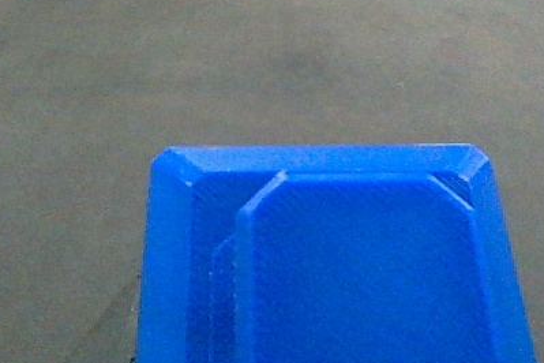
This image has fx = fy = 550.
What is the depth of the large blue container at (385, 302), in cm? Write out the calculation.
Physical size: about 4.5 cm
Endpoints: (141, 302), (521, 302)
Apparent size = 521 - 141 = 380 px
Distance = focal length * physical size / apparent size = 550 * 4.5 / 380 = 6.5 cm
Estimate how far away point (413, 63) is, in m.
0.766
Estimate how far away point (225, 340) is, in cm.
6.3
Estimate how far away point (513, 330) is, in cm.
6.4
